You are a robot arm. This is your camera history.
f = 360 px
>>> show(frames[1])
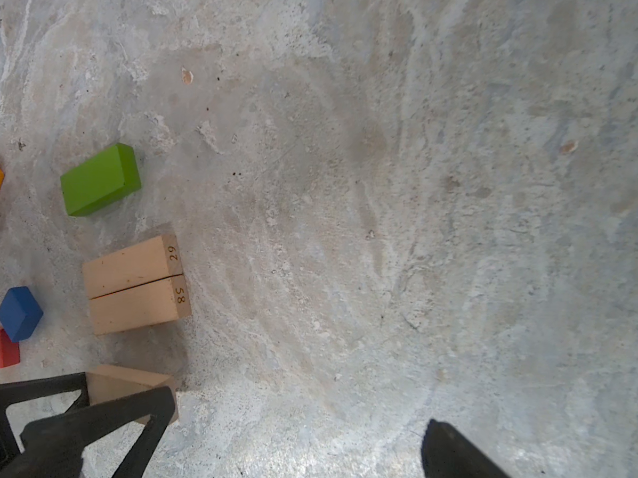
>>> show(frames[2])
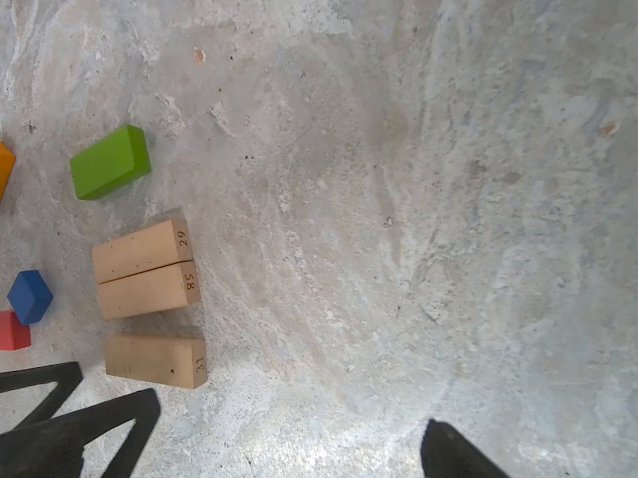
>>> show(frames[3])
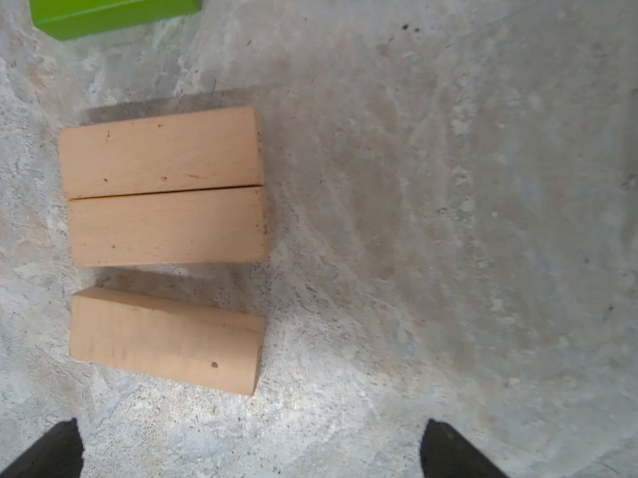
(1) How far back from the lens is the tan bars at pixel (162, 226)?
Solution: Approximately 0.121 metres.
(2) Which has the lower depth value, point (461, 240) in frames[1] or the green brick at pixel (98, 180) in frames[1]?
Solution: Closer: point (461, 240) in frames[1]
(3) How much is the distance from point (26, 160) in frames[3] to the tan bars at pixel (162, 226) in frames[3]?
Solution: It's about 0.073 metres.
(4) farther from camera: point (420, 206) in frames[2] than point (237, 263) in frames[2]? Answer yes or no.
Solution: no
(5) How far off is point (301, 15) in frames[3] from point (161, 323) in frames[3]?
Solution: Roughly 0.116 metres in a straight line.
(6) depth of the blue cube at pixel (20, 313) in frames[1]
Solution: 0.245 metres from the camera.
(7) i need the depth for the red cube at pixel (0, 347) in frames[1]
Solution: I'd say 0.252 metres.
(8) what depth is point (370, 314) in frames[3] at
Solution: That's 0.140 metres.
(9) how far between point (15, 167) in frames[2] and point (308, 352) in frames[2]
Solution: Roughly 0.295 metres in a straight line.
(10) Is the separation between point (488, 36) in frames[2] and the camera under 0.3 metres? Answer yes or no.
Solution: yes
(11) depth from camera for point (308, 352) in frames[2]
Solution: Roughly 0.197 metres from the viewpoint.
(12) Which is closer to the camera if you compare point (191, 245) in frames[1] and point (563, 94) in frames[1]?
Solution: Looks like point (563, 94) in frames[1].
